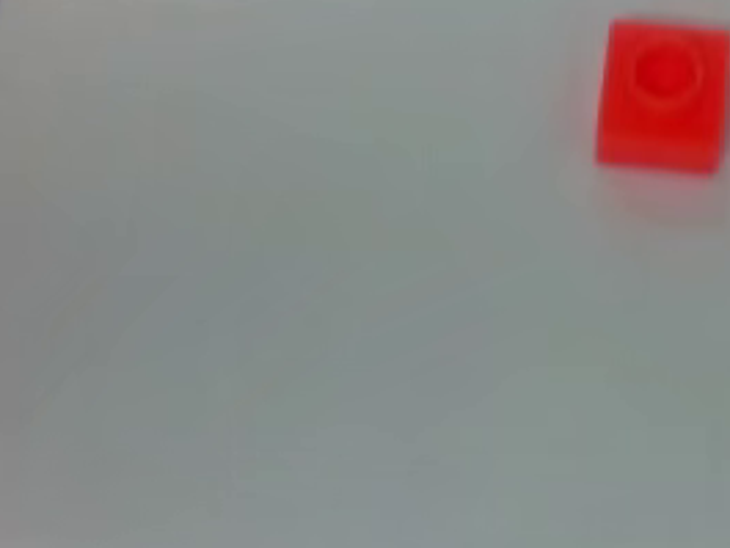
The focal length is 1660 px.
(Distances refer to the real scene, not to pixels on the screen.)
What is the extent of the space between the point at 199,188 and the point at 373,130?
2.3cm

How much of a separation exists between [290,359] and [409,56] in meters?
0.04

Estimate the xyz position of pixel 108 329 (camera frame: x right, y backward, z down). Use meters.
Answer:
(-0.032, -0.217, 0.007)

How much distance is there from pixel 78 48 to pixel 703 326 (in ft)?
0.29

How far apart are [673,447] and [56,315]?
0.261 feet

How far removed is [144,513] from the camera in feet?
0.69

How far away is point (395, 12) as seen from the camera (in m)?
0.22

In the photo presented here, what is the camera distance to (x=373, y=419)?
0.21m

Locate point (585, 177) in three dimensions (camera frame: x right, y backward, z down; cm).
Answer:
(2.8, -21.4, -1.3)

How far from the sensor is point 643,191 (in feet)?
0.70

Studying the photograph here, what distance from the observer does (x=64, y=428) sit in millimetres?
214

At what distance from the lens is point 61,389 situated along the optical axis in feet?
0.71

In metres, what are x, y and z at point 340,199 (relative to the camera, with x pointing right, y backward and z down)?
(-0.003, -0.218, -0.010)

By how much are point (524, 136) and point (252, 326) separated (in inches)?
1.68

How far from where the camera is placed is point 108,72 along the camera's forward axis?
22.6 centimetres

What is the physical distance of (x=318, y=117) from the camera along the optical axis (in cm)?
22.1

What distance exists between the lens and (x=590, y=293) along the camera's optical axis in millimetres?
210

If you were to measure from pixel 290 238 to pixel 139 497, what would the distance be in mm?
38
